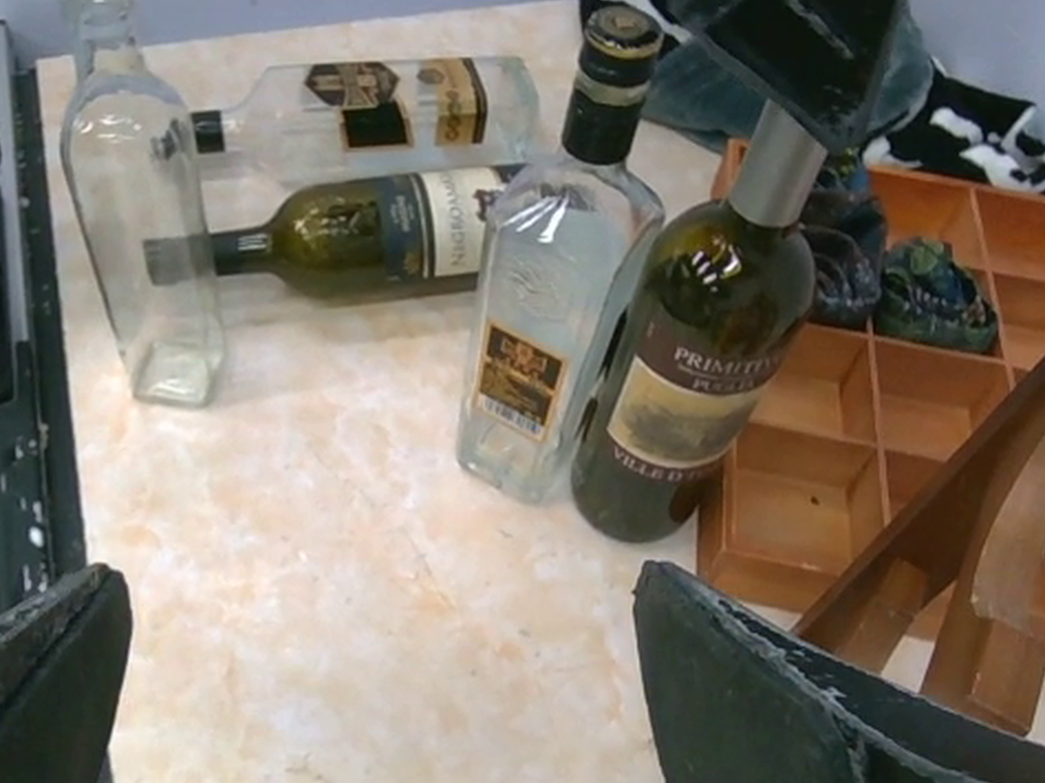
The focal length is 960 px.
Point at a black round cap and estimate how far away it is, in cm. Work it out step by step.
Position in the image: (618, 56)
Edge pixels: (610, 85), (630, 8)
Apparent span = sqrt((630 - 610)^2 + (85 - 8)^2) = 80 px
Physical span: about 2.9 cm
Distance from the camera = focal length * physical span / apparent span = 960 * 2.9 / 80 = 34.8 cm
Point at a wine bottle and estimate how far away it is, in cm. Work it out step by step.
Position in the image: (728, 281)
Edge pixels: (638, 290), (777, 367)
Apparent span = sqrt((777 - 638)^2 + (367 - 290)^2) = 159 px
Physical span: about 6.9 cm
Distance from the camera = focal length * physical span / apparent span = 960 * 6.9 / 159 = 41.7 cm
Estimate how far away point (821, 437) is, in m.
0.543
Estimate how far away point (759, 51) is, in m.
0.283
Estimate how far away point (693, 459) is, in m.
0.471
